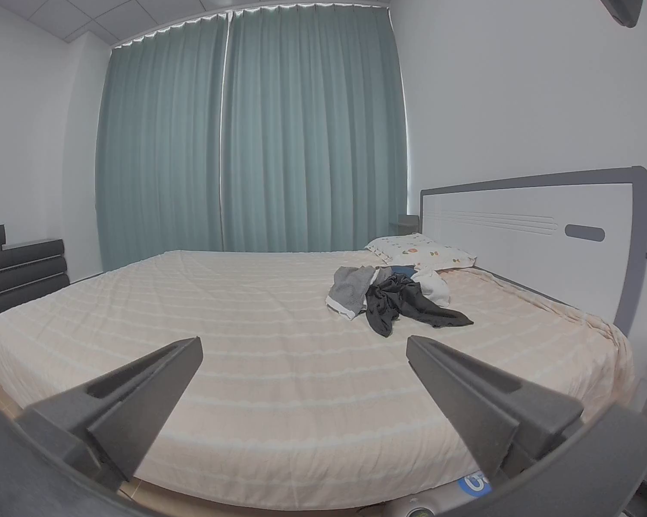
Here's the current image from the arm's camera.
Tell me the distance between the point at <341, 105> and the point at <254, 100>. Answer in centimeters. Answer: 78.7
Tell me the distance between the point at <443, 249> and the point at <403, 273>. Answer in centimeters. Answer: 47.0
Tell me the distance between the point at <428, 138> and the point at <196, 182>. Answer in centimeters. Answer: 200.8
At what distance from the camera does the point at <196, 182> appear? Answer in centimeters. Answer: 178.8
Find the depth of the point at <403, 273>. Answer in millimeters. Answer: 830
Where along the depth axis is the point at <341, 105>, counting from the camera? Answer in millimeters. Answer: 1719
